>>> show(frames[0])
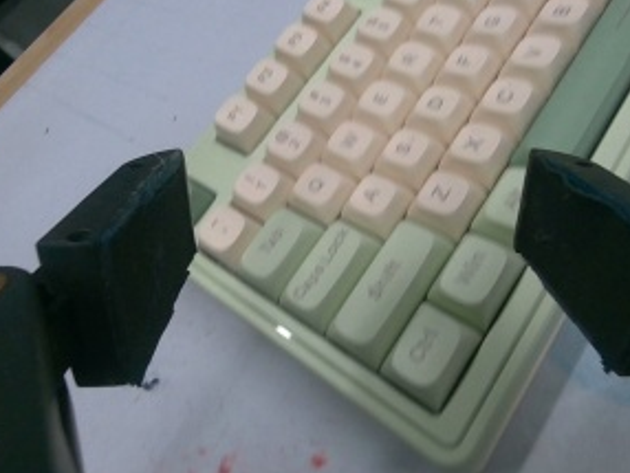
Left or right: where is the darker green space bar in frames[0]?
Right.

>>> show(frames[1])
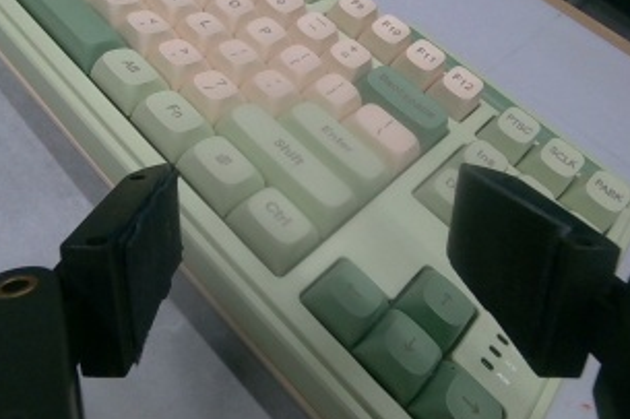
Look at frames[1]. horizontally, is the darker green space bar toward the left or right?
Left.

